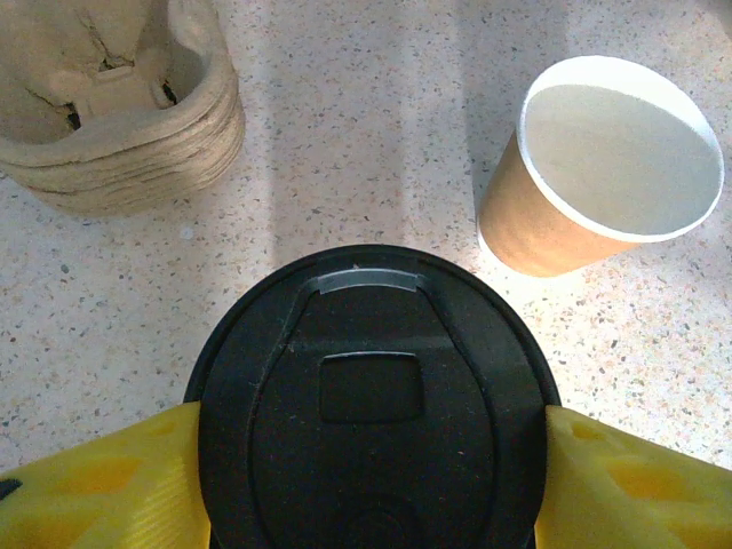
What is the Euclidean distance between the point at 220,80 and the black lid at 372,389? Give it in cm.
Answer:
Somewhere around 14.5 cm.
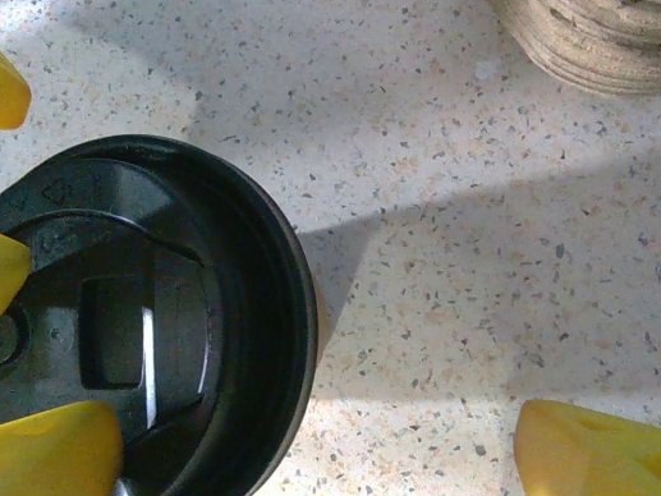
What is the Euclidean distance between the black lid at 151,326 and the point at 255,325? Give it in cm.
Answer:
Somewhere around 1.9 cm.
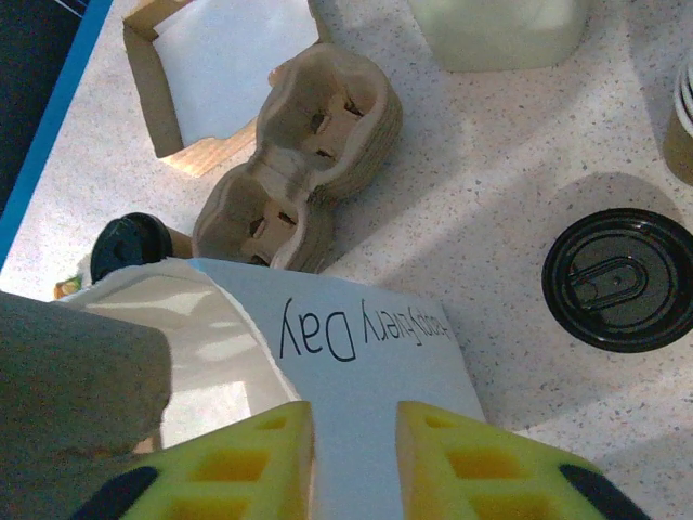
What is the Euclidean distance between the black lid at 619,276 and the point at 356,185? Give it in cm.
Answer:
Somewhere around 19.5 cm.
